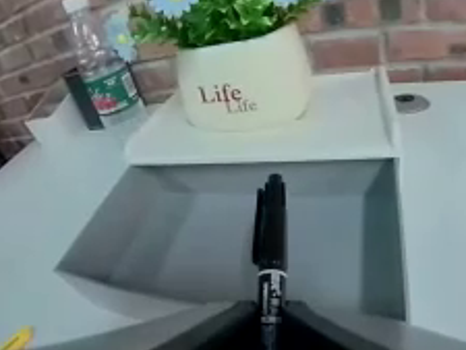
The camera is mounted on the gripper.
Query: How long is the flower pot from one end to the other? (Unit: meters) Tell me briefly.
Result: Approximately 0.116m.
Query: check: width of the flower pot < 0.12m?
Result: Yes
